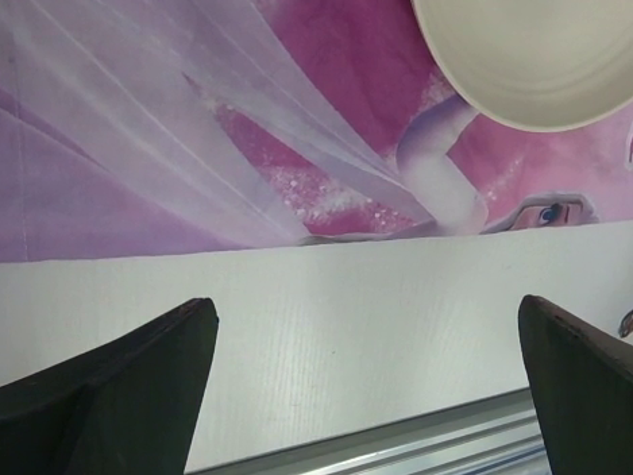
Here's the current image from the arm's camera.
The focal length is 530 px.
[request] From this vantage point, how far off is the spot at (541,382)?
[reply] Approximately 12.5 cm
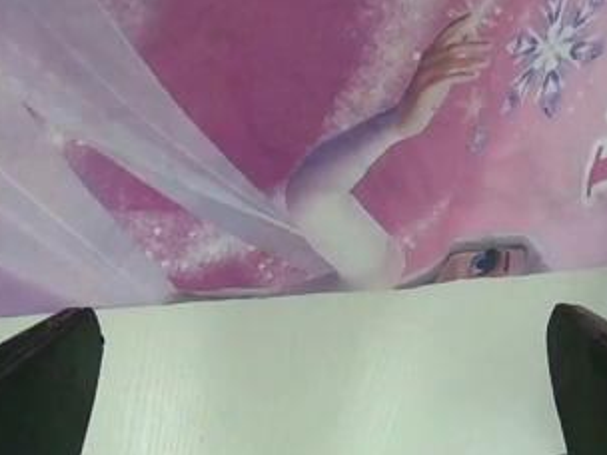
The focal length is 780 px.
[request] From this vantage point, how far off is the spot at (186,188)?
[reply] Approximately 29.4 cm
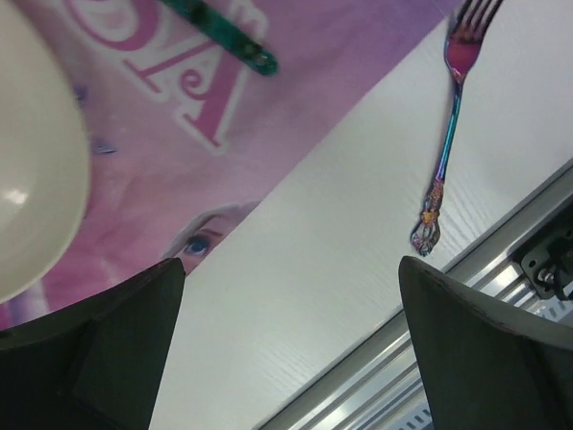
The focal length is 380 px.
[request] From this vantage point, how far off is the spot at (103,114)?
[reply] Approximately 20.6 cm
